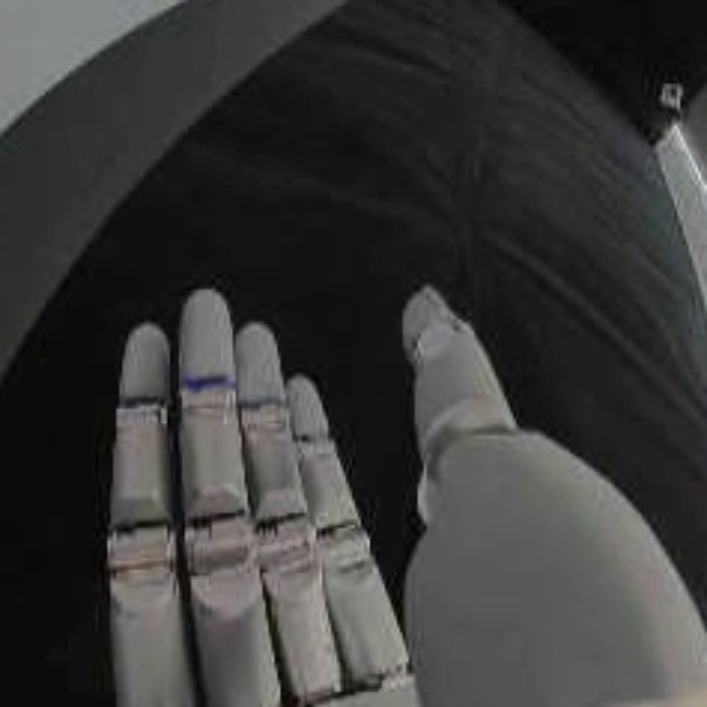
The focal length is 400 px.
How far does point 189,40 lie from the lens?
32.9 cm

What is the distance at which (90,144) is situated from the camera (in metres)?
0.267

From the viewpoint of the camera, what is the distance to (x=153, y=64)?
0.297m

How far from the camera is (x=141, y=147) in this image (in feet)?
1.107

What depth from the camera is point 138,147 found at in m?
0.333

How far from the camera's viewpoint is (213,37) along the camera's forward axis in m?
0.365

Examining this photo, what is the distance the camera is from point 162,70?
1.030 ft
